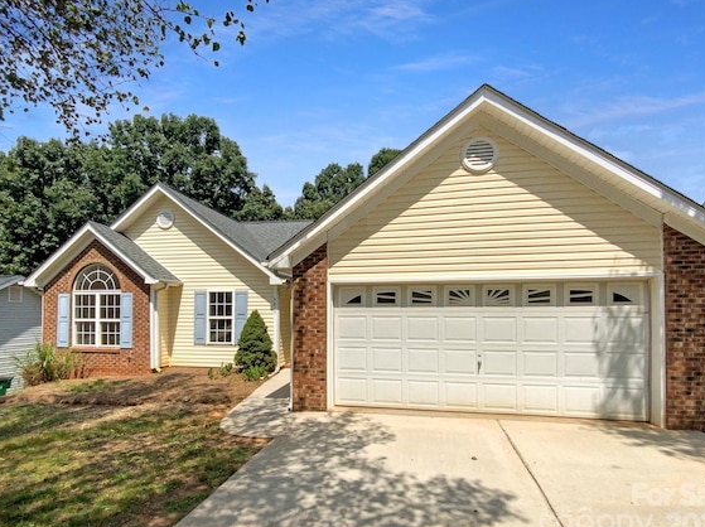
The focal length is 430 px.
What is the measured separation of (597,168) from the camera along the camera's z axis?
7.18m

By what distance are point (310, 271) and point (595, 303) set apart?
17.0ft

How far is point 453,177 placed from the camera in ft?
26.1

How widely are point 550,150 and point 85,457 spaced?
8.91 metres

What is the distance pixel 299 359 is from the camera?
8377 millimetres

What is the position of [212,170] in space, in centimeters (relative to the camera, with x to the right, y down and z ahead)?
(-1028, -684, 3188)

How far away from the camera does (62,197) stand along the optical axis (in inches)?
1030

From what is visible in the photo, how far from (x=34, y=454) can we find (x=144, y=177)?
28.2m

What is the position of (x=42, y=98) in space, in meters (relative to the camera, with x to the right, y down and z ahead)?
(-4.59, -2.44, 6.43)

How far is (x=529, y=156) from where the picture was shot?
7628 millimetres

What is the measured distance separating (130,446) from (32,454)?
4.64 ft

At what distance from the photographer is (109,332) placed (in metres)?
14.0

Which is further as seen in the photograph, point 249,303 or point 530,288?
point 249,303

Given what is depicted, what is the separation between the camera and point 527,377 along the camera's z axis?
25.4ft

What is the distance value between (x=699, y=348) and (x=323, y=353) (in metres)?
6.29

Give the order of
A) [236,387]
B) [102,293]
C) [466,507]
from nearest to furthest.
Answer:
[466,507] → [236,387] → [102,293]

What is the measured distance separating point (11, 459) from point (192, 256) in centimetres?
861

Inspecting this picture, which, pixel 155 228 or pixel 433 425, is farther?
pixel 155 228

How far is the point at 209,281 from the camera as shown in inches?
567

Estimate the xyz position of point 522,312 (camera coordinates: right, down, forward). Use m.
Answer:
(3.09, 0.88, 7.83)

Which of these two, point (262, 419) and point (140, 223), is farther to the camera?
point (140, 223)

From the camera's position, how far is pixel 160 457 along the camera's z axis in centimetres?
640

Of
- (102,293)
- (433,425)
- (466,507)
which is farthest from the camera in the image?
(102,293)
